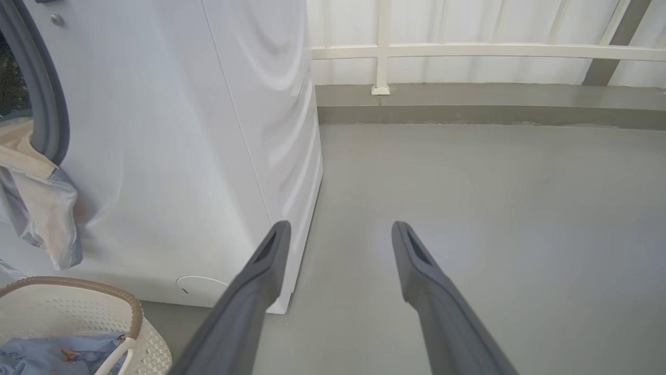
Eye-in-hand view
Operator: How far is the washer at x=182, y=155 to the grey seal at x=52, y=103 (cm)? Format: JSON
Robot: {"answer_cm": 12.9}
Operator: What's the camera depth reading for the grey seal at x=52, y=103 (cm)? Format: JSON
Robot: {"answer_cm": 20.7}
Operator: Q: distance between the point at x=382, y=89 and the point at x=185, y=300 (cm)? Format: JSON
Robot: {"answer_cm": 84.7}
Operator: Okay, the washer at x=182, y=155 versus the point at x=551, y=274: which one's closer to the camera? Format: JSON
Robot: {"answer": "washer at x=182, y=155"}
